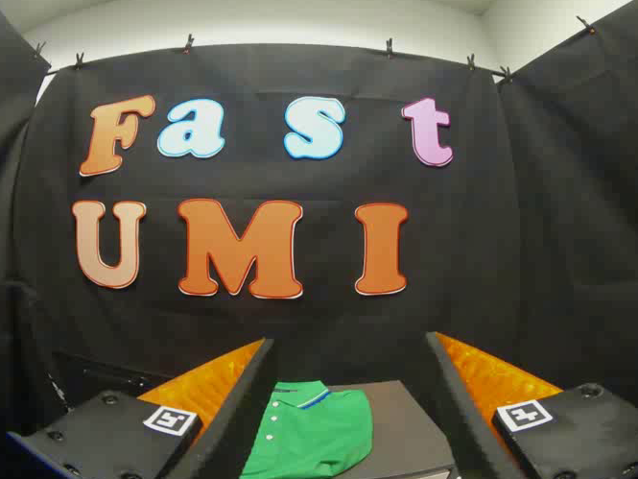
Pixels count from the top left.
Q1. From where the camera stands, is the spot at (295, 212) or the spot at (319, 415) closer?
A1. spot at (319, 415)

Q2. Give the depth of the spot at (316, 199) relative to the camera. Give it in cm. Just the number.
A2. 95.0

Q3. What depth does the camera see the spot at (371, 17) at? Give it in cm. Just the number.
A3. 148.4

Q4. Check: the spot at (483, 33) nearer than 400 centimeters to camera? Reply YES or NO.
A4. YES

